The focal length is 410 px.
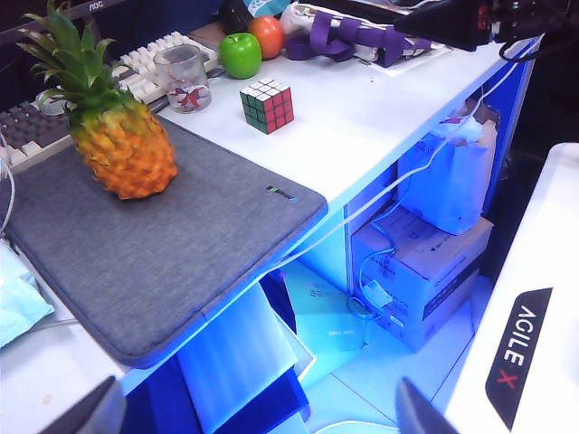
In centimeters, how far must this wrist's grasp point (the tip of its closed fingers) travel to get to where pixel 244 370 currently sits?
92.0

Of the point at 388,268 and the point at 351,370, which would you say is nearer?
the point at 388,268

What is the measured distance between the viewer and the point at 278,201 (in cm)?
48.7

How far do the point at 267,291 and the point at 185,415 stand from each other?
372mm

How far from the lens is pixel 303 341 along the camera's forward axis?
1.052 m

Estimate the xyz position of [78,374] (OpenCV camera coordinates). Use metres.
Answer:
(-0.205, 0.147, 0.387)

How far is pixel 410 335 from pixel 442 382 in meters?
0.139

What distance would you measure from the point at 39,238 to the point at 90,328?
0.173 m

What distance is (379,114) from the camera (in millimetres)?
653

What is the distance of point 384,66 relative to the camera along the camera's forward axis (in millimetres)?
760

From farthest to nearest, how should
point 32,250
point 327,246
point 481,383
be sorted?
point 327,246 > point 32,250 > point 481,383

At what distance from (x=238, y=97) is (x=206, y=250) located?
400mm

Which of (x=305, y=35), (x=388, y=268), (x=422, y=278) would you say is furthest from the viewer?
(x=388, y=268)

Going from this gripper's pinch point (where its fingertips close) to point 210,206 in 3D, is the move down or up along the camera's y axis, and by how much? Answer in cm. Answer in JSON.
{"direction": "up", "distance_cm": 5.2}

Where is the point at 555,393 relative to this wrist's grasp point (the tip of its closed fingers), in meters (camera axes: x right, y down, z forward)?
(0.207, 0.097, 0.220)

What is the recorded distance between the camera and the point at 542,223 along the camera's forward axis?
1.456 feet

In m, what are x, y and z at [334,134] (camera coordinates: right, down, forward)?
(0.057, -0.128, 0.627)

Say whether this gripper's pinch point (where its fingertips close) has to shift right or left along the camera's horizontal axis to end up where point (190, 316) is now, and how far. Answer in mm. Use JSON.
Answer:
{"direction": "left", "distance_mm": 90}

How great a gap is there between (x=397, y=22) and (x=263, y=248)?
0.275 metres

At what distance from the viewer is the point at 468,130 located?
789 mm

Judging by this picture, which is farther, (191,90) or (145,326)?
(191,90)

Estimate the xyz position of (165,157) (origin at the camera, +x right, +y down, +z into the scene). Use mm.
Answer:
(-166, -76, 516)

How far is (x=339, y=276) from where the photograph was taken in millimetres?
1176

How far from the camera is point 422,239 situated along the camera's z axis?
1.024 meters

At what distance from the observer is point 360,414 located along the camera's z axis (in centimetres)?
105.2

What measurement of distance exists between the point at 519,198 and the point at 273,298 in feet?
2.216
